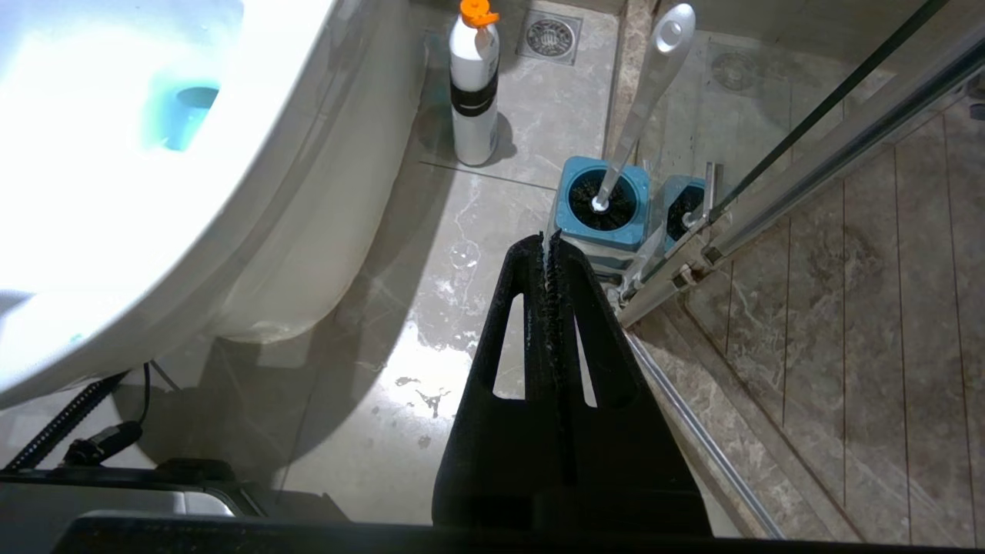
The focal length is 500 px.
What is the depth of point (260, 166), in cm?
32.0
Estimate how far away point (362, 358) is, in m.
0.674
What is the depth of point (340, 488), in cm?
62.5
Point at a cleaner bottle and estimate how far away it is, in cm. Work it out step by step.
Pixel: (472, 84)
Opposite edges: (449, 83), (498, 83)
Apparent size = 498 − 449 = 49 px
Actual size ≈ 5.9 cm
Depth = focal length × actual size ÷ apparent size = 500 × 5.9 ÷ 49 = 60.2 cm
